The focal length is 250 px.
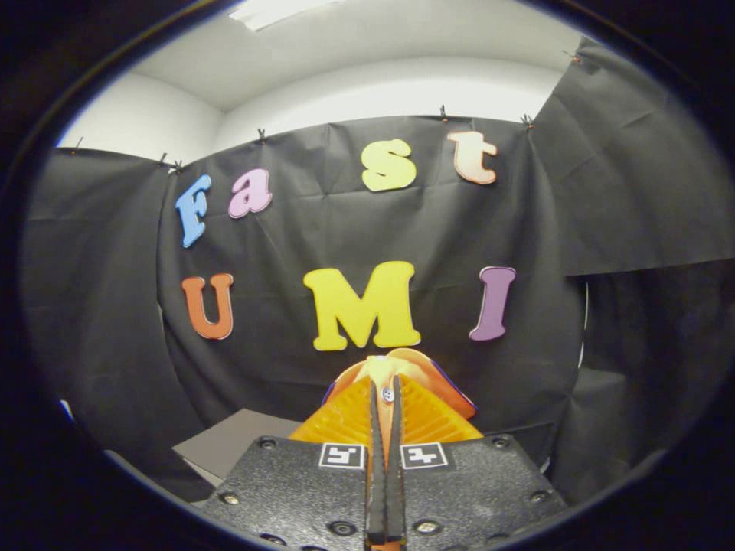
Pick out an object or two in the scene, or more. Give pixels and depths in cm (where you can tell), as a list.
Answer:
- ceiling light [276, 11]
- flat grey panel [236, 444]
- black cloth wall [351, 229]: 81.1 cm
- small pale button [388, 395]
- orange garment [421, 366]

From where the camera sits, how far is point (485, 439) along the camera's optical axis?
0.194 ft

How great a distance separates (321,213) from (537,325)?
0.89m

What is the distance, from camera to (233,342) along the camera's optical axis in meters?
0.88

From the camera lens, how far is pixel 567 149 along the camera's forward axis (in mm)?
506

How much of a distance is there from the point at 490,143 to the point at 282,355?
1237 millimetres

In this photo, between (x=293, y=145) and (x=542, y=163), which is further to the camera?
(x=293, y=145)

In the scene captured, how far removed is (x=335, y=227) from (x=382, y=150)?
1.254 feet

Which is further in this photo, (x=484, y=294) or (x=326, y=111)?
(x=326, y=111)

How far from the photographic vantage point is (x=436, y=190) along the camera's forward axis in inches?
30.70

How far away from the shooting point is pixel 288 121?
3.554ft

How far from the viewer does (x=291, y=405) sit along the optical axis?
832mm

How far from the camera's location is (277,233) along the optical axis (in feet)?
2.82

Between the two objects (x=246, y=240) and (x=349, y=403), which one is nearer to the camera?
(x=349, y=403)

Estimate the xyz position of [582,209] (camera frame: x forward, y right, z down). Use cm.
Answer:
(53.2, 67.8, -25.1)

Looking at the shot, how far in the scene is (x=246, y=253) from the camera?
0.88 metres

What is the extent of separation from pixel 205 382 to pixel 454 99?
1.97m

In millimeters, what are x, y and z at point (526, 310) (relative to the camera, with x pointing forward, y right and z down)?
(719, 546, 139)
